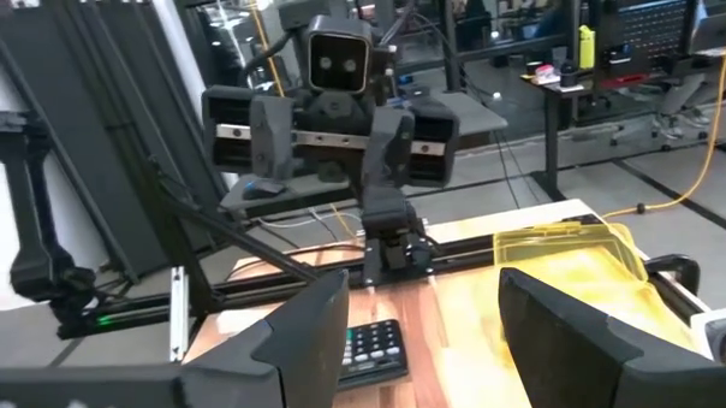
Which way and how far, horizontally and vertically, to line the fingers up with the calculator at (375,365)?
0.032 m to the left, 0.295 m down

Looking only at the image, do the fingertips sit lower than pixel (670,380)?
no

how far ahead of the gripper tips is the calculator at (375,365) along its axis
0.301 m

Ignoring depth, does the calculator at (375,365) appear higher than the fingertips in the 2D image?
no

